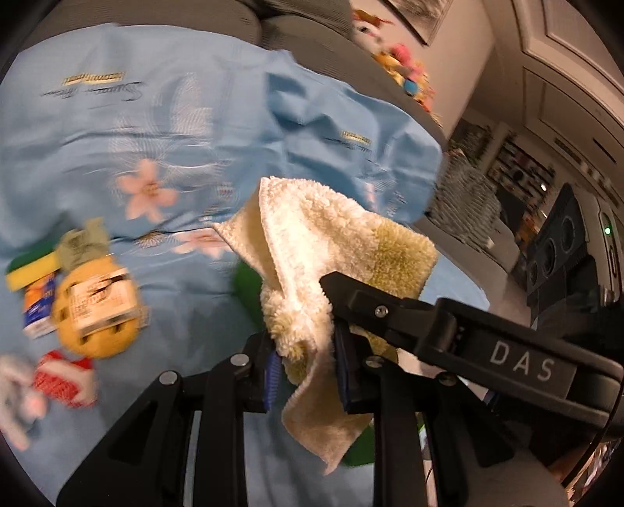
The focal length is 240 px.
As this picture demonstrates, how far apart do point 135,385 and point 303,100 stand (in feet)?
1.721

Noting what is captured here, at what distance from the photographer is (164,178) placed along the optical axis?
276mm

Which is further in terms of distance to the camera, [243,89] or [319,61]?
[319,61]

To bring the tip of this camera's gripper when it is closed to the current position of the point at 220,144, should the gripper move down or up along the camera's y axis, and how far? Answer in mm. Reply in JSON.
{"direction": "up", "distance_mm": 198}

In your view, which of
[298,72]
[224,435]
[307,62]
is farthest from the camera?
[307,62]

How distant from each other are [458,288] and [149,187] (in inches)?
28.19

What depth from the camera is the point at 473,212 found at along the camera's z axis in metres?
1.085

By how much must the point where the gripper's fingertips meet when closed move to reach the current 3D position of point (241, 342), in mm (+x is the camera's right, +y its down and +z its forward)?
(-80, 65, 121)

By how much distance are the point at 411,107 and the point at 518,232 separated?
2.549m

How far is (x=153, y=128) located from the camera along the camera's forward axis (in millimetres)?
237

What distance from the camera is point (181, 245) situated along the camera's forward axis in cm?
33.4

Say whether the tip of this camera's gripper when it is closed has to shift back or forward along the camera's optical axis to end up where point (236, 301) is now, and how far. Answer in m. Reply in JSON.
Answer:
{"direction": "forward", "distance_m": 0.162}

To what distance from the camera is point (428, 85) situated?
103.6cm

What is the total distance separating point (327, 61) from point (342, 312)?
0.689 m

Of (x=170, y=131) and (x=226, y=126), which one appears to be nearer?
(x=170, y=131)

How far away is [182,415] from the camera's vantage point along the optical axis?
55 mm

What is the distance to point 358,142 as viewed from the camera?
0.477 metres

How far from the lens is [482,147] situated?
3.195 metres

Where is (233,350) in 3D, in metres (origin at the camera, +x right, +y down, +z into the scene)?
(-0.087, 0.105, 0.239)

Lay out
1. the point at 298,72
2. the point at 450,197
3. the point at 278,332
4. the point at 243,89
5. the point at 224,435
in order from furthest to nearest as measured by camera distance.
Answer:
the point at 450,197 > the point at 298,72 > the point at 243,89 > the point at 278,332 > the point at 224,435

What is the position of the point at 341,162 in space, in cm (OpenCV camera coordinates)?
(6.3, -20.2, 49.0)

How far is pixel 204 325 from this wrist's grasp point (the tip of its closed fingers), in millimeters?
176

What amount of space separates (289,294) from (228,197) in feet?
1.102

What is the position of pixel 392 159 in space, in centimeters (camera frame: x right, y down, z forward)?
(22.4, -26.8, 60.7)

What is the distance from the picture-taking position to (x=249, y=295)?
0.271 m

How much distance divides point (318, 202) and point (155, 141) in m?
0.273

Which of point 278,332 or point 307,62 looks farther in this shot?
point 307,62
